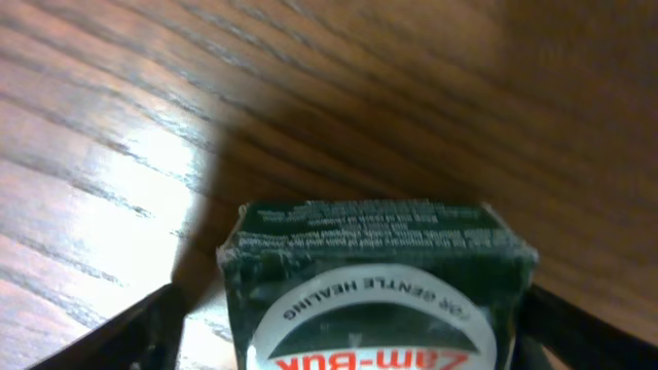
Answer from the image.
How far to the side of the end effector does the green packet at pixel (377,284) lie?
1.1 cm to the right.
